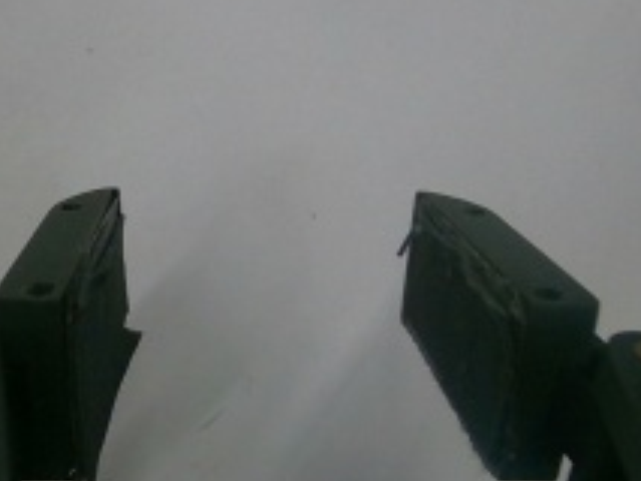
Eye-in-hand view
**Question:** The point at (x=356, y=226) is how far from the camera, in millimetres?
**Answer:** 150 millimetres

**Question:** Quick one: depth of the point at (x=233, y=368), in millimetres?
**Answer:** 135 millimetres

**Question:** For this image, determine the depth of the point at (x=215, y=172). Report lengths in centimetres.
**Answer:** 14.5 centimetres

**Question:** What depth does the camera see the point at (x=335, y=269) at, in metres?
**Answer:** 0.146 metres

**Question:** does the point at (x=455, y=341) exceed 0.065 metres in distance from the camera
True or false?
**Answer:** true

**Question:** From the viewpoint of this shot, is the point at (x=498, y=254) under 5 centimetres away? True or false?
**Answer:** false

